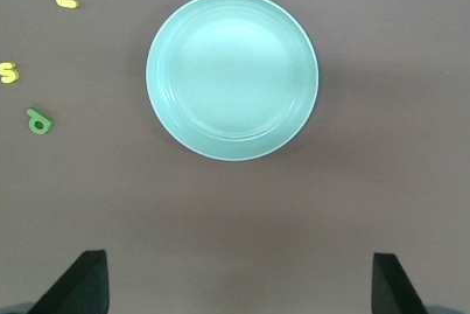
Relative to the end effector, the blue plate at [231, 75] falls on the left.
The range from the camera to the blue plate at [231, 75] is 21 inches.
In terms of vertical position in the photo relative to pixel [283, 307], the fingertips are further up.
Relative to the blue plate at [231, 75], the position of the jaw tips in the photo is lower.
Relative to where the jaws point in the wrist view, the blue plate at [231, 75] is 2 inches up.
